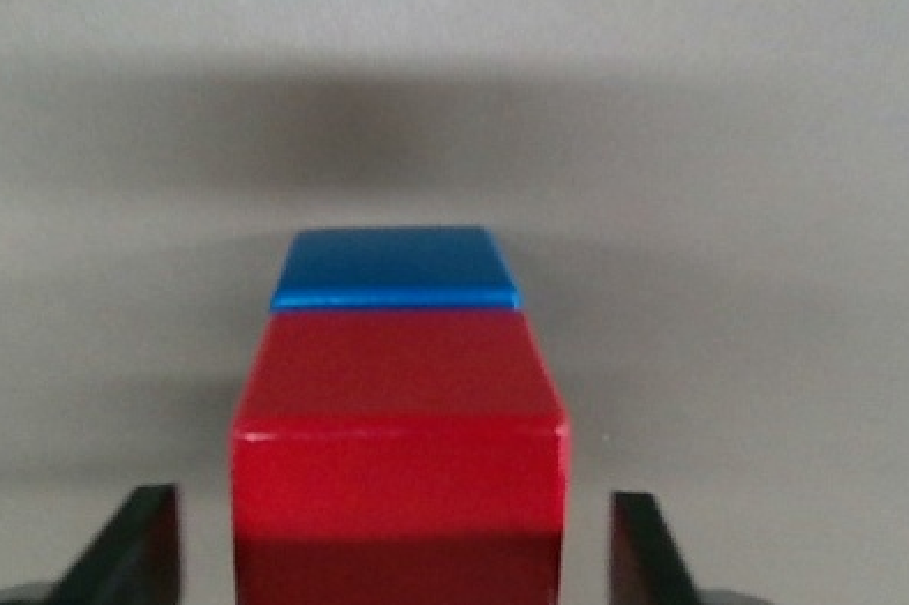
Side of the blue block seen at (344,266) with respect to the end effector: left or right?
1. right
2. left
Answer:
2. left
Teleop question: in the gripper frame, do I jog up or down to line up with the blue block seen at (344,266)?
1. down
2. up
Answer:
2. up
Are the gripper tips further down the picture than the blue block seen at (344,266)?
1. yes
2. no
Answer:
1. yes
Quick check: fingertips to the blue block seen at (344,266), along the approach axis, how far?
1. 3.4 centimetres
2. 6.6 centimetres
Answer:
1. 3.4 centimetres
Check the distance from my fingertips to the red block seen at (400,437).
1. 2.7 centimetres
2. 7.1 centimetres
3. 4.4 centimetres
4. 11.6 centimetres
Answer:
3. 4.4 centimetres
